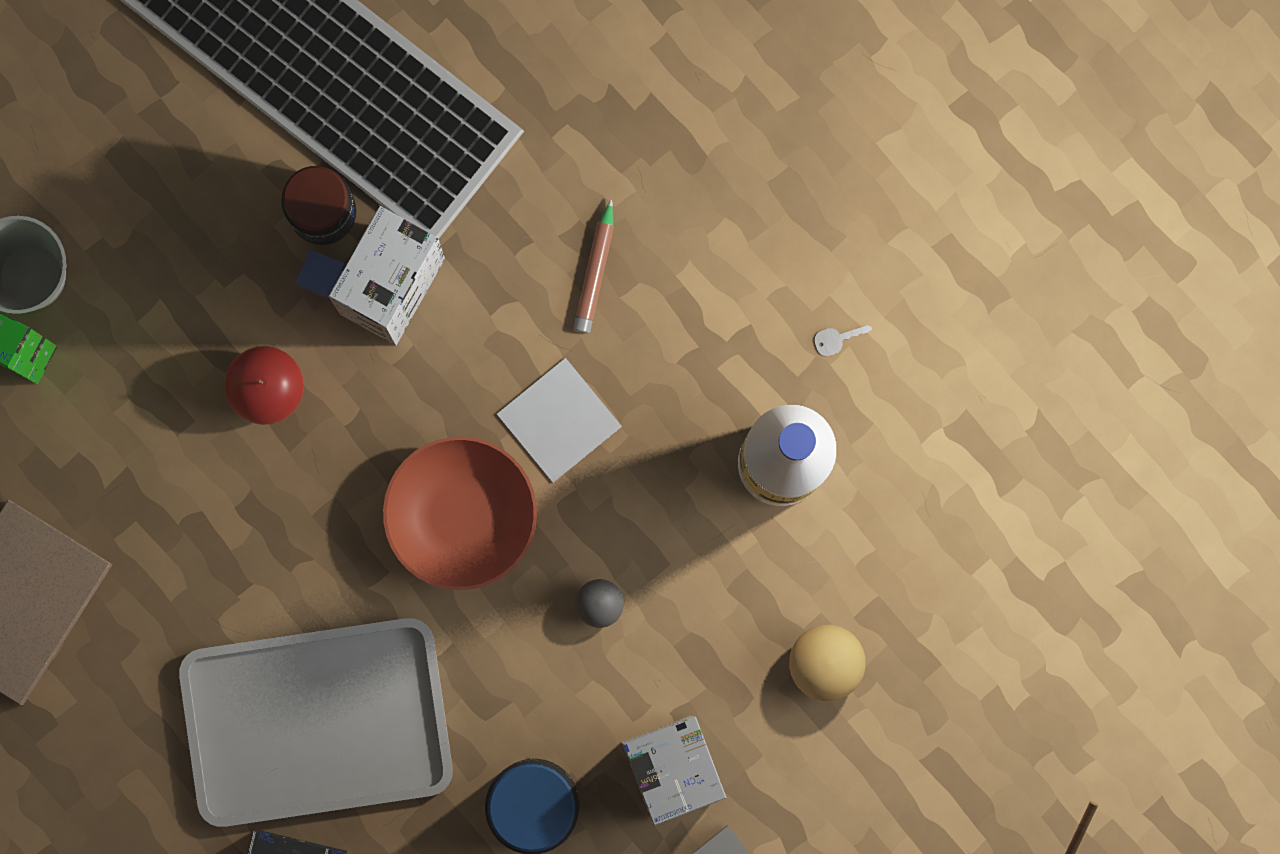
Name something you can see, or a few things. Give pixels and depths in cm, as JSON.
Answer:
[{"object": "tray", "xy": [315, 722], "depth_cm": 356.3}, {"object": "box", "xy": [387, 275], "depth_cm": 342.9}]

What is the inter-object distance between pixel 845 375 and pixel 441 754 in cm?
48.8

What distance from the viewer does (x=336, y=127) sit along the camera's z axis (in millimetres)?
3585

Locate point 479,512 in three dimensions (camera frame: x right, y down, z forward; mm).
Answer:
(-141, 75, 3576)

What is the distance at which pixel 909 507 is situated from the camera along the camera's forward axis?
3584mm

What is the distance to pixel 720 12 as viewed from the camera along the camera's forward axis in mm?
3613

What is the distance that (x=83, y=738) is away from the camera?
140.25 inches

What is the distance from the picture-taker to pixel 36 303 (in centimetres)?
358.4

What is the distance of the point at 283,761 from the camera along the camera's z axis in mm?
3560

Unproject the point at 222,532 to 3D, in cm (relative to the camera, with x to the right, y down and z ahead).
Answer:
(-36.8, 9.3, 357.6)

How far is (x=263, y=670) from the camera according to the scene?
3.565 meters

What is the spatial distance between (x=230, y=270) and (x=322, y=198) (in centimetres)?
14.3

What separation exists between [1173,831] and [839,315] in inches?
21.27

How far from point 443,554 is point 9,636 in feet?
1.264

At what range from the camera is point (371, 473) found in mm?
3581
